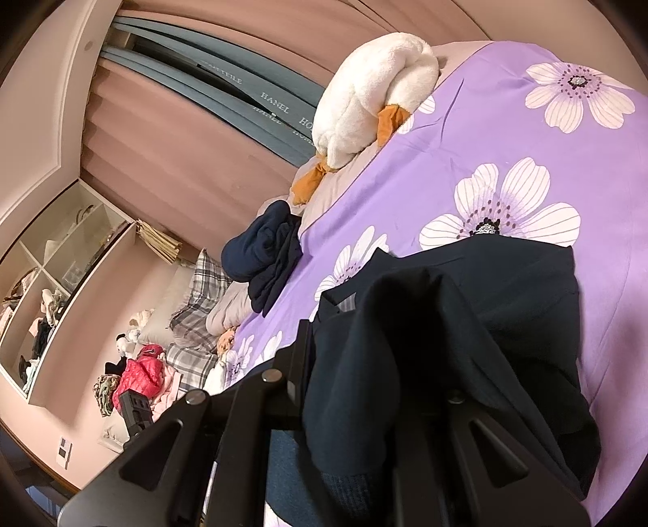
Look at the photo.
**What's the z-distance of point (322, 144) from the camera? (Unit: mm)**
678

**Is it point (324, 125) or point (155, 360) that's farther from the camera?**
point (155, 360)

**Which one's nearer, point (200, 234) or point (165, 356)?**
point (165, 356)

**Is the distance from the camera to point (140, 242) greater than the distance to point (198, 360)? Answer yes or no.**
yes

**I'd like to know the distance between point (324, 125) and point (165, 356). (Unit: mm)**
1315

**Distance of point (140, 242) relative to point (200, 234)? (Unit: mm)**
640

